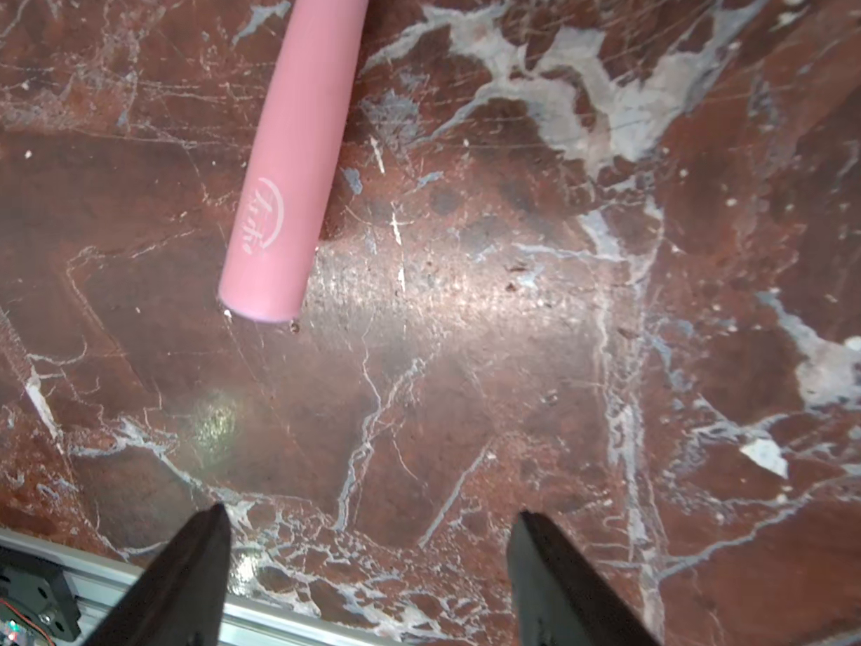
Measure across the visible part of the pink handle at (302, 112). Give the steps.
Physical size ~ 2.2 cm
Opposite edges: (264, 104), (345, 123)
Size in pixels = sqrt((345 - 264)**2 + (123 - 104)**2) = 83 px
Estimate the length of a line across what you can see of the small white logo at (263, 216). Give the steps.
Physical size ~ 1.9 cm
Opposite edges: (251, 253), (274, 184)
Size in pixels = sqrt((274 - 251)**2 + (253 - 184)**2) = 73 px
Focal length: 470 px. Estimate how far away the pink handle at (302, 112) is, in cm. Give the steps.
Distance from the camera = focal length * physical size / size in pixels = 470 * 2.2 / 83 = 12.5 cm
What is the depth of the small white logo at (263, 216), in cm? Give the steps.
Distance from the camera = focal length * physical size / size in pixels = 470 * 1.9 / 73 = 12.2 cm
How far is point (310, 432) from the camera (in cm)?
20.6
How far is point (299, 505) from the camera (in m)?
0.228
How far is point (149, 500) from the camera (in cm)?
26.1
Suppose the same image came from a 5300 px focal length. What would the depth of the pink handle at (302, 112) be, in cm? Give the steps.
Distance from the camera = focal length * physical size / size in pixels = 5300 * 2.2 / 83 = 140.5 cm
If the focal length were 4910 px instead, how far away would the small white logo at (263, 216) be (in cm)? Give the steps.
Distance from the camera = focal length * physical size / size in pixels = 4910 * 1.9 / 73 = 127.8 cm
